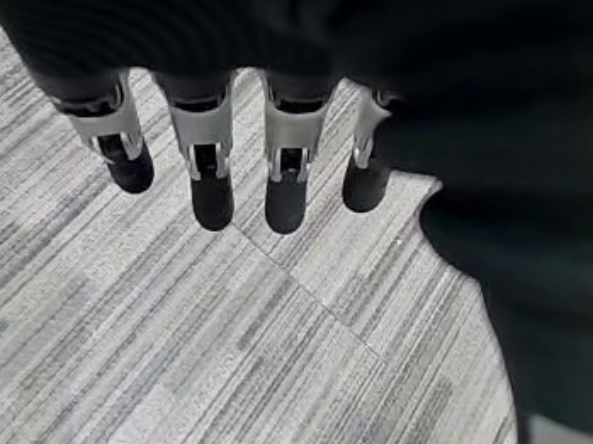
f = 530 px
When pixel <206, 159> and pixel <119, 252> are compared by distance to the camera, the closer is pixel <206, 159>.
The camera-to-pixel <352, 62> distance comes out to 66 mm.
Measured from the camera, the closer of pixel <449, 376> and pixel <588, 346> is pixel <588, 346>.
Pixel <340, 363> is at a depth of 679 mm.
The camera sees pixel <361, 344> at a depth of 701 mm.
